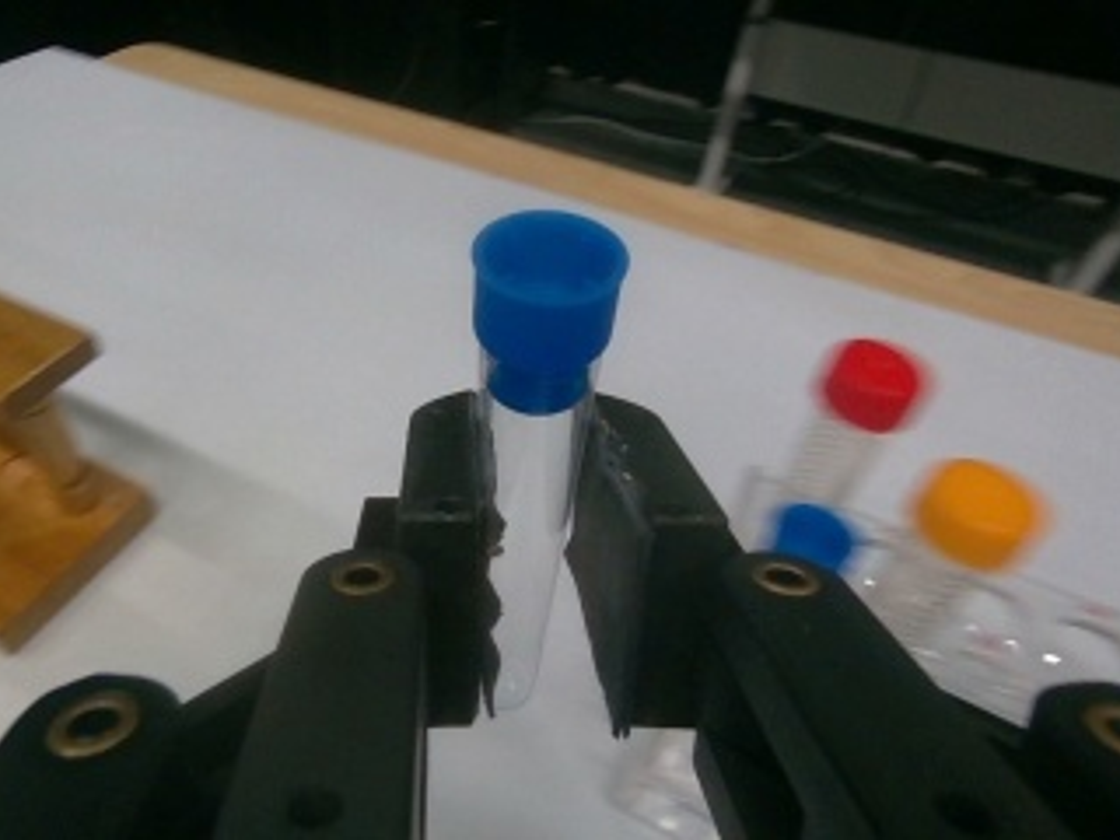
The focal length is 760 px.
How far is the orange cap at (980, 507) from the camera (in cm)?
15.8
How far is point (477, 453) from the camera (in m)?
0.086
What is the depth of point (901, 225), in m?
1.695
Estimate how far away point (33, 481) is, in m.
0.275
